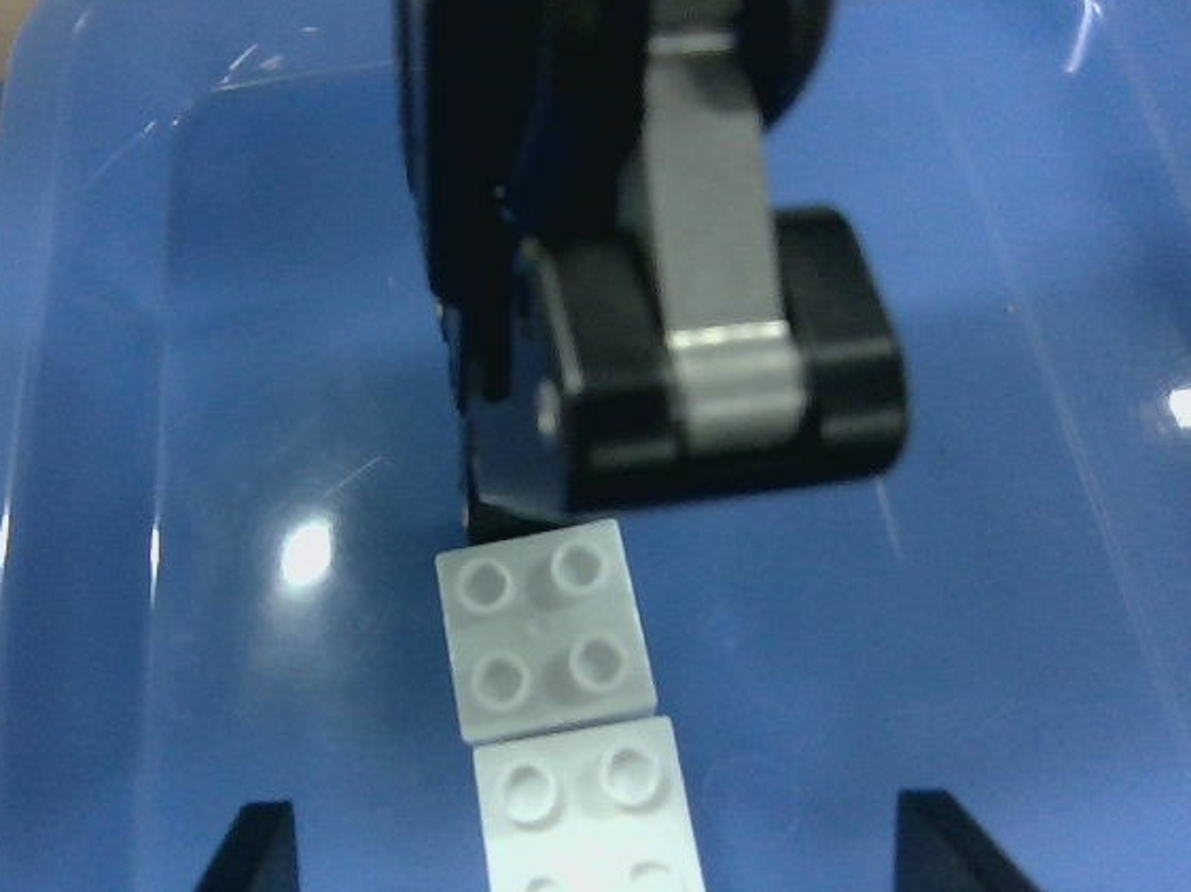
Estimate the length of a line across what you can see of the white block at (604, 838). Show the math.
Actual size ≈ 3.1 cm
Edges: (486, 857), (689, 825)
Apparent size = √((689 − 486)² + (857 − 825)²) = 206 px
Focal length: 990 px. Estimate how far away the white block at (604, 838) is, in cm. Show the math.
Depth = focal length × actual size / apparent size = 990 × 3.1 / 206 = 14.9 cm
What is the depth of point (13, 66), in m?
0.212
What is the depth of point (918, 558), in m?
0.181
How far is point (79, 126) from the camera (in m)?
0.212
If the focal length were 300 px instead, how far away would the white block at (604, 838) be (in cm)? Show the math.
Depth = focal length × actual size / apparent size = 300 × 3.1 / 206 = 4.5 cm
